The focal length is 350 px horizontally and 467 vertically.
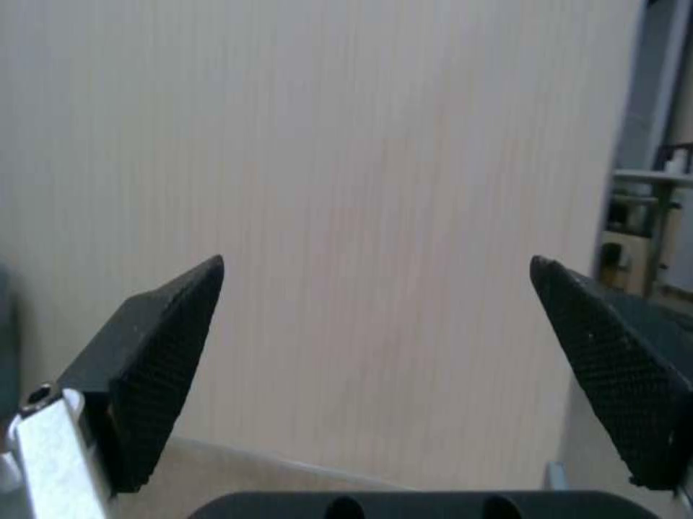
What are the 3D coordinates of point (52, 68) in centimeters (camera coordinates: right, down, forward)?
(-61.7, -30.1, 71.8)

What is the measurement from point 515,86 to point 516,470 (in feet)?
1.94

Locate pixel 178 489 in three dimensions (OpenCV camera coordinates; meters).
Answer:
(-0.354, 0.361, 0.722)

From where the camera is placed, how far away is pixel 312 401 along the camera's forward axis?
2.581 ft

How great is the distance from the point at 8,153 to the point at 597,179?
3.983 ft

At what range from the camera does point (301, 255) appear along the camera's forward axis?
723mm

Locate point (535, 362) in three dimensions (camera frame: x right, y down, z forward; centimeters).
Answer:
(37.6, 15.5, 69.7)

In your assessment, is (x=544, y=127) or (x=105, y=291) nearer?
(x=544, y=127)

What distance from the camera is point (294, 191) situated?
69.9 centimetres

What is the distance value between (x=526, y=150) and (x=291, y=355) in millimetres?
558

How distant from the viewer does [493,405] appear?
0.73m

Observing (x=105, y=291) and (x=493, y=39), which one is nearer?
(x=493, y=39)

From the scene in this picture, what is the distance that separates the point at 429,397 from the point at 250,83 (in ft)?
1.97

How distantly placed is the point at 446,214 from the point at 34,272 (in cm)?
95.3

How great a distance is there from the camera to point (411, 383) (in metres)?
0.74

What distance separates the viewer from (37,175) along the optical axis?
2.532ft

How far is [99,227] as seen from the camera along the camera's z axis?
77.7cm

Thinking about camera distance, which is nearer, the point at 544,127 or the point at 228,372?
the point at 544,127

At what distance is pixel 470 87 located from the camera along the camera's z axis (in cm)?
61.5

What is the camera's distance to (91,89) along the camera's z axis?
71.6 centimetres

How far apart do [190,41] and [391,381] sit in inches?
25.80
